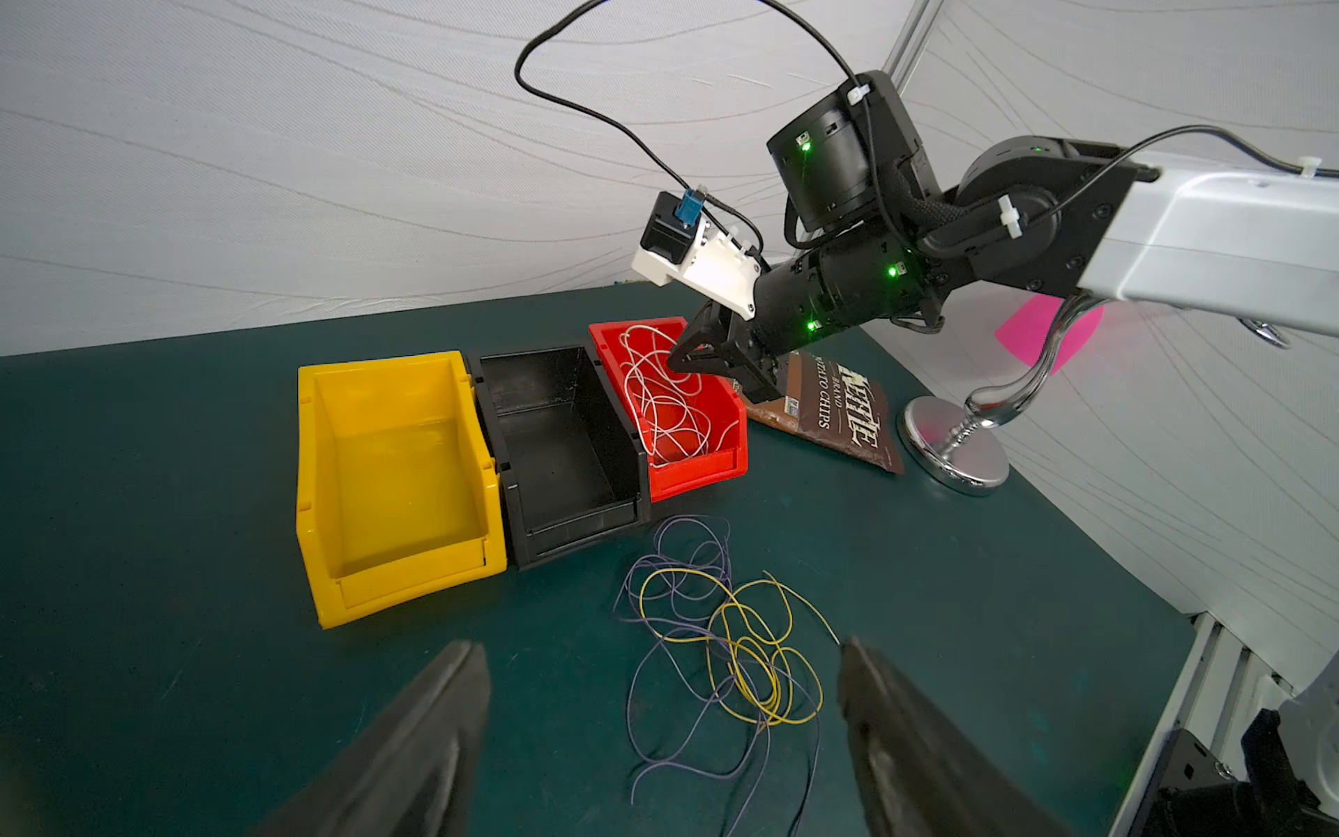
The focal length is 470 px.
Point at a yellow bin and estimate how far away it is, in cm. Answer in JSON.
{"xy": [397, 472], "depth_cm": 41.2}
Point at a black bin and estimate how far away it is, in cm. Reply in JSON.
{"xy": [560, 431], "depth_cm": 48.7}
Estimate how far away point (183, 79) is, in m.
0.354
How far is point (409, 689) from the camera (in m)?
0.080
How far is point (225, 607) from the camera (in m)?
0.318
